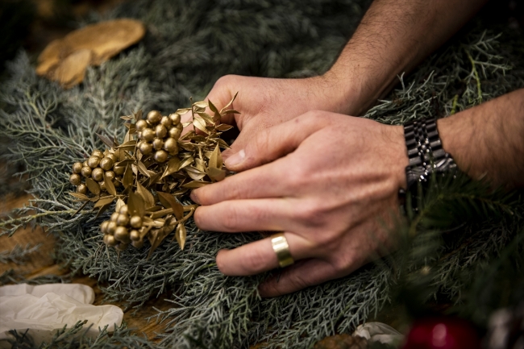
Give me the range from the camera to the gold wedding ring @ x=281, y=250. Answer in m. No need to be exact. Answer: 0.41
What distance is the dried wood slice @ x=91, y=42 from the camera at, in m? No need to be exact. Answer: 0.64
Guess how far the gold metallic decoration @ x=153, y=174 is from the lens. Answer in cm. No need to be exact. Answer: 43
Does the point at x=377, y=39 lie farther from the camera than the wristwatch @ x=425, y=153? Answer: yes
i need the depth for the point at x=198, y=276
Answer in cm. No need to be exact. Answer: 44
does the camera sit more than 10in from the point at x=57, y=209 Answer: yes
